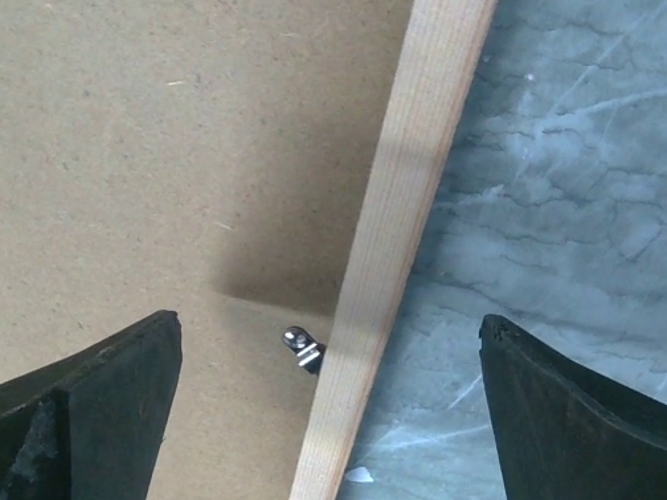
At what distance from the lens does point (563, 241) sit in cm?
14.4

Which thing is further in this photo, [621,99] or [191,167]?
[191,167]

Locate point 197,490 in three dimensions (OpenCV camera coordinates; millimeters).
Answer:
(-53, 95, 227)

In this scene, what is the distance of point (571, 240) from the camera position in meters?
0.14

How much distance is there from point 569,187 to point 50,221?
0.14m

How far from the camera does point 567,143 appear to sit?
0.434ft

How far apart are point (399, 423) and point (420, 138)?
10.5 cm

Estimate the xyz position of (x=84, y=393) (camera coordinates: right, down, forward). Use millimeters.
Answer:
(-41, 24, 96)

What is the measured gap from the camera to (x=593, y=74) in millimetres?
124

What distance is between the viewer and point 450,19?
0.361 ft

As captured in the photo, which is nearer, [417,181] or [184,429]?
[417,181]

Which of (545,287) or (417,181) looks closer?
(417,181)

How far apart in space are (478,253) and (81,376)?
10.0 cm

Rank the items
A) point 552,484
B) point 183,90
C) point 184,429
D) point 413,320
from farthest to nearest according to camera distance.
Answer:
point 184,429 > point 413,320 > point 183,90 > point 552,484

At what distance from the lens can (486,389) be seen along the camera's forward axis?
0.460 ft

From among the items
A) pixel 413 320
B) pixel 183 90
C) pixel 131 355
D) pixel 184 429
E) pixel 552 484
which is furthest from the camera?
pixel 184 429

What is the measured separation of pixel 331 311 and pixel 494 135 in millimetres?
68

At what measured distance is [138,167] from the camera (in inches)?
6.11

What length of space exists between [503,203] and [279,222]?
58 millimetres

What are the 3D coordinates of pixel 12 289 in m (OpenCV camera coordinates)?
(-0.104, 0.013, 0.188)

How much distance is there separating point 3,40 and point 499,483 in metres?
0.20

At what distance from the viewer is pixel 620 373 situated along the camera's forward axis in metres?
0.16

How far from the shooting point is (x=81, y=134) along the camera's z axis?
0.15m
